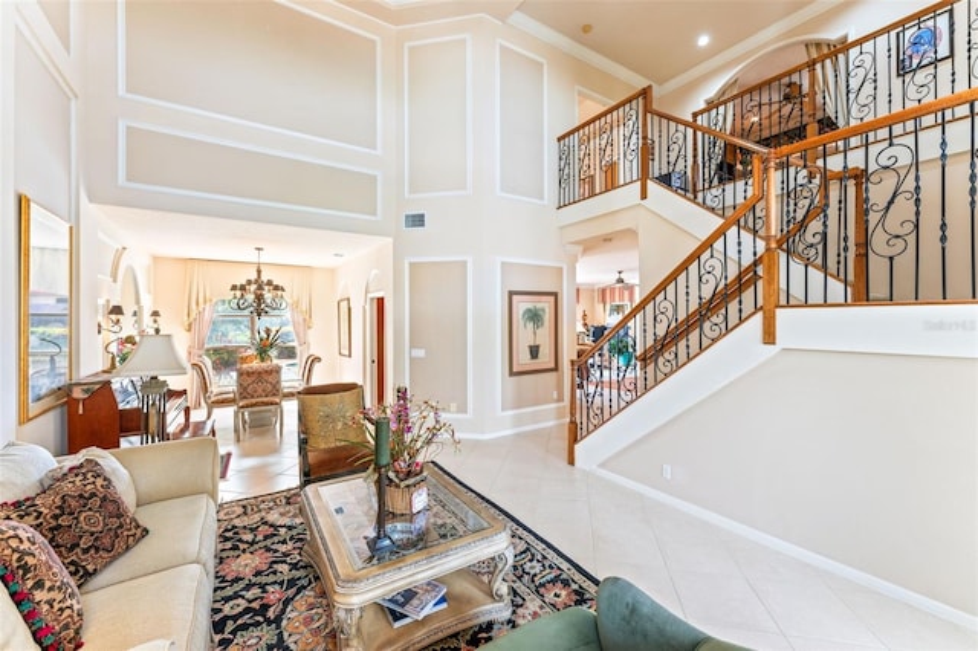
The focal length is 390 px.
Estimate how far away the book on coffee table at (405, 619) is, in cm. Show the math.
Edge pixels: (387, 617), (447, 605)
Physical span ≈ 28.3 cm
Span in pixels = √((447 − 387)² + (617 − 605)²) = 61 px
Distance = focal length × physical span / span in pixels = 390 × 28.3 / 61 = 180.9 cm
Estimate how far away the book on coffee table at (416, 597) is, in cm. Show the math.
Edge pixels: (386, 608), (445, 586)
Physical span ≈ 29.4 cm
Span in pixels = √((445 − 386)² + (608 − 586)²) = 63 px
Distance = focal length × physical span / span in pixels = 390 × 29.4 / 63 = 182.0 cm
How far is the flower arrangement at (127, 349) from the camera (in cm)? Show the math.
Edge pixels: (136, 336), (117, 363)
Physical span ≈ 39.5 cm
Span in pixels = √((136 − 117)² + (363 − 336)²) = 33 px
Distance = focal length × physical span / span in pixels = 390 × 39.5 / 33 = 466.8 cm
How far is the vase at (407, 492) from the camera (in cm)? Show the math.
Edge pixels: (385, 494), (428, 494)
Physical span ≈ 22.5 cm
Span in pixels = 428 − 385 = 43 px
Distance = focal length × physical span / span in pixels = 390 × 22.5 / 43 = 204.1 cm
